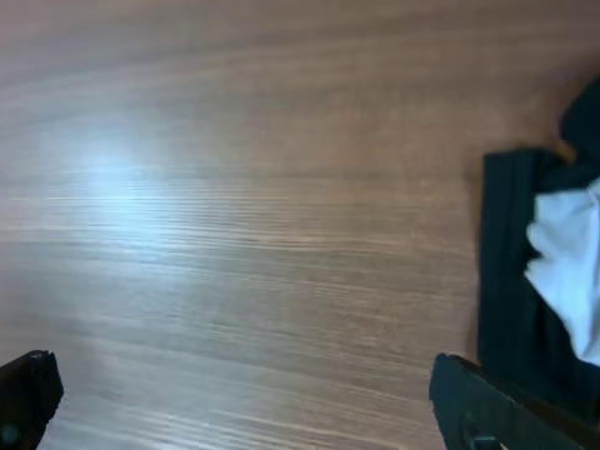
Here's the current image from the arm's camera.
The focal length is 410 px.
Question: From this vantage point, how far off is the black garment at pixel column 525, row 351? (in mm) Roughly is fine.
Answer: 221 mm

Question: From the wrist camera, does the black garment at pixel column 525, row 351 show up left or right of the gripper?
Answer: right

